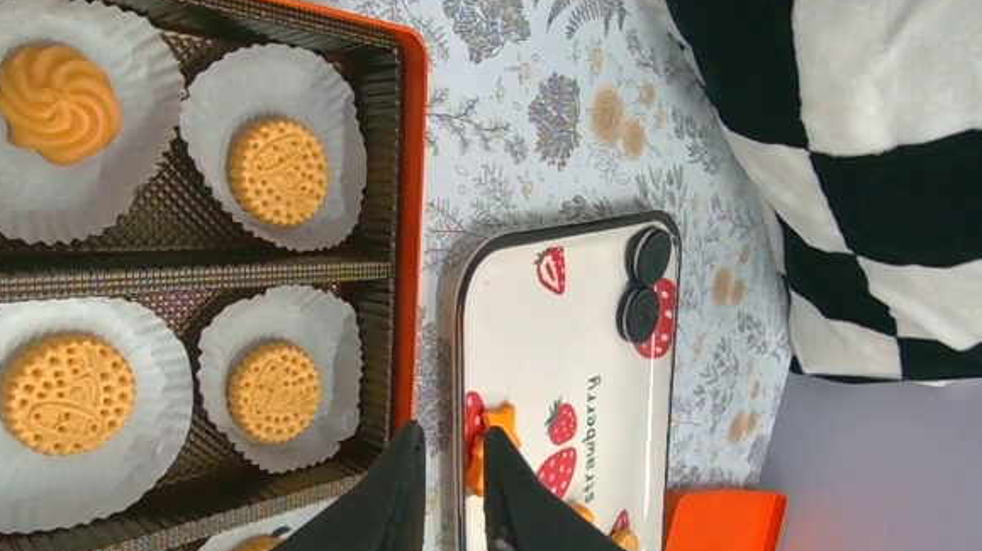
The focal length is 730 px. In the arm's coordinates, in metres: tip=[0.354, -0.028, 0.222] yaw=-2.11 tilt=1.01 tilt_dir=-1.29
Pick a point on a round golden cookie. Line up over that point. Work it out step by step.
Round golden cookie: pixel (65, 390)
Spot straight below the gripper: (86, 315)
Error right in the picture: about -0.011 m
Error up in the picture: about -0.028 m
Picture right, in the arm's axes = (cos(yaw), sin(yaw)) = (cos(-2.11), sin(-2.11)) = (-0.513, -0.858)
Picture up, in the arm's axes = (-sin(yaw), cos(yaw)) = (0.858, -0.513)
Move = error right * picture right + error up * picture up = -0.011 * (-0.513, -0.858) + (-0.028) * (0.858, -0.513) = (-0.018, 0.024) m
Goal = tip + move = (0.354, -0.028) + (-0.018, 0.024) = (0.336, -0.004) m
Length of the move = sqrt((-0.018)^2 + 0.024^2) = 0.030 m
Lined up before the move (within 0.02 m)? 0.030 >= 0.02, so no
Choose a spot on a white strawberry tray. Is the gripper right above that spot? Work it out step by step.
White strawberry tray: pixel (550, 361)
Spot straight below the gripper: (86, 315)
Error right in the picture: about 0.313 m
Error up in the picture: about -0.074 m
Picture right, in the arm's axes = (cos(yaw), sin(yaw)) = (cos(-2.11), sin(-2.11)) = (-0.513, -0.858)
Picture up, in the arm's axes = (-sin(yaw), cos(yaw)) = (0.858, -0.513)
Move = error right * picture right + error up * picture up = 0.313 * (-0.513, -0.858) + (-0.074) * (0.858, -0.513) = (-0.224, -0.231) m
Goal = tip + move = (0.354, -0.028) + (-0.224, -0.231) = (0.130, -0.259) m
Length of the move = sqrt((-0.224)^2 + (-0.231)^2) = 0.322 m
Lined up (within 0.02 m)? 0.322 >= 0.02, so no
